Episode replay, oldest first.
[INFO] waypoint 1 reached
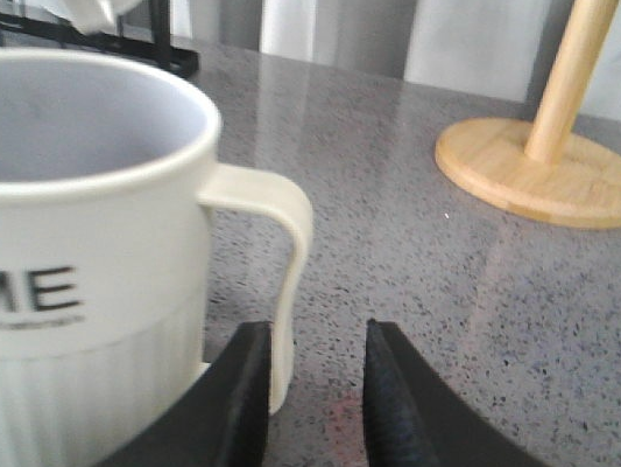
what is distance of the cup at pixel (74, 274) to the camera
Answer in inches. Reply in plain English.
Relative to the camera, the cup at pixel (74, 274) sits at a depth of 4.6 inches.
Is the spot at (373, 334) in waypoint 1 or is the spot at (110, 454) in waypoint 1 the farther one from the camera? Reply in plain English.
Of the spot at (373, 334) in waypoint 1 and the spot at (110, 454) in waypoint 1, the more remote from the camera is the spot at (373, 334) in waypoint 1.
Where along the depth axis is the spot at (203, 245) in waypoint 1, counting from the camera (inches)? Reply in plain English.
The estimated depth of the spot at (203, 245) in waypoint 1 from the camera is 5.8 inches.
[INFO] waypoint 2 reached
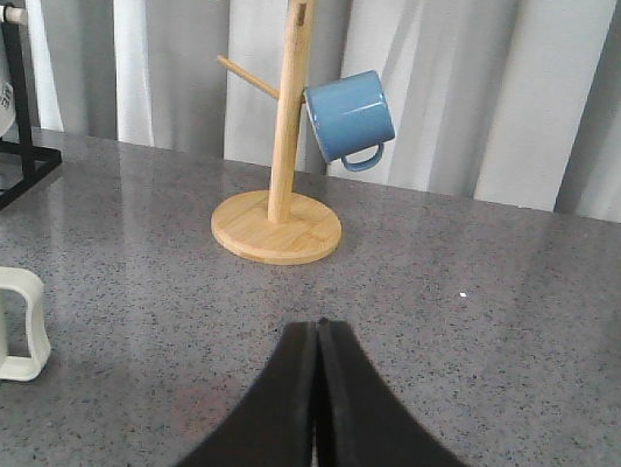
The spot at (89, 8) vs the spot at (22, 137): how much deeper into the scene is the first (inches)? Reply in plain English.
The range offset of the spot at (89, 8) beyond the spot at (22, 137) is 3.9 inches.
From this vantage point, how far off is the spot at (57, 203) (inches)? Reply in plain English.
From where the picture was taken, the spot at (57, 203) is about 22.6 inches away.
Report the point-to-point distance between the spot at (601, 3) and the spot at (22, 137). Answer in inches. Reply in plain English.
The direct distance between the spot at (601, 3) and the spot at (22, 137) works out to 23.3 inches.
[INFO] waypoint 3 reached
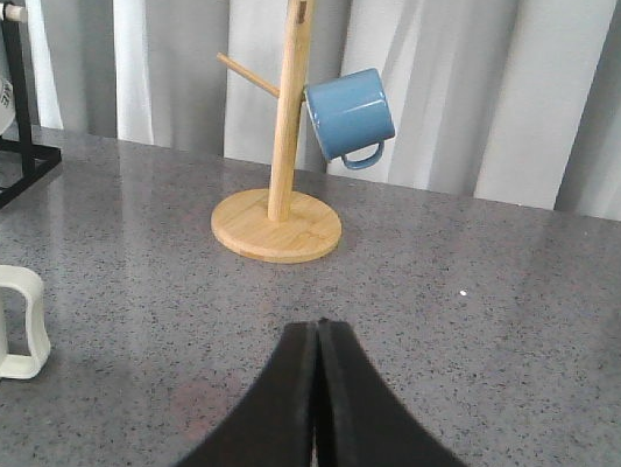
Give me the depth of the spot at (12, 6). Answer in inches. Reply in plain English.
Looking through the camera, the spot at (12, 6) is about 19.9 inches away.
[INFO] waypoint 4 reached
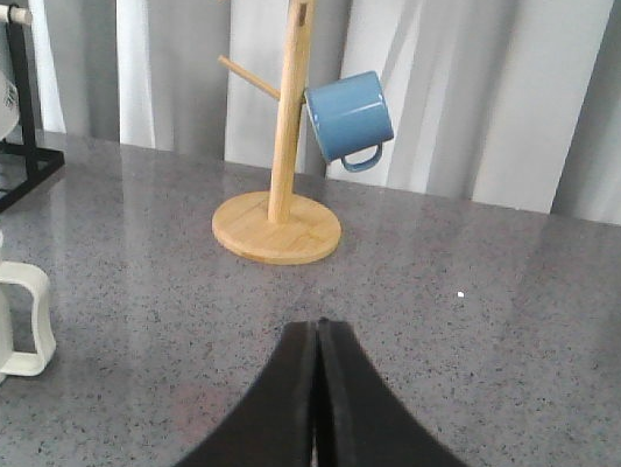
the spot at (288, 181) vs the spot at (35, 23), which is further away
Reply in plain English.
Looking at the spot at (288, 181) and the spot at (35, 23), the one further back is the spot at (35, 23).
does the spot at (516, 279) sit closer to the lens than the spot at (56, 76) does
yes
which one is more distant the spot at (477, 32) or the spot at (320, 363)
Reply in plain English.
Measured from the camera, the farther of the spot at (477, 32) and the spot at (320, 363) is the spot at (477, 32).
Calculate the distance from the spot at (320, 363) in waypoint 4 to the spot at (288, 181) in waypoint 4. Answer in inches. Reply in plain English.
As the crow flies, the spot at (320, 363) in waypoint 4 to the spot at (288, 181) in waypoint 4 is 18.4 inches.
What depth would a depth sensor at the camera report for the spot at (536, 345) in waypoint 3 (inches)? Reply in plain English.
The depth of the spot at (536, 345) in waypoint 3 is 18.3 inches.
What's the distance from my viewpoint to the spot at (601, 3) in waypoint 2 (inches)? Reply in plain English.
Measured from the camera, the spot at (601, 3) in waypoint 2 is 22.0 inches away.
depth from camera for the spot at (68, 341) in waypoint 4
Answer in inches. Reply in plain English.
Along the camera's viewing axis, the spot at (68, 341) in waypoint 4 is 16.4 inches out.
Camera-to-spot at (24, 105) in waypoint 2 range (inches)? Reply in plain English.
Along the camera's viewing axis, the spot at (24, 105) in waypoint 2 is 22.5 inches out.
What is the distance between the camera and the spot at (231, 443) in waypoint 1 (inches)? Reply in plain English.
From the lens, the spot at (231, 443) in waypoint 1 is about 3.9 inches away.
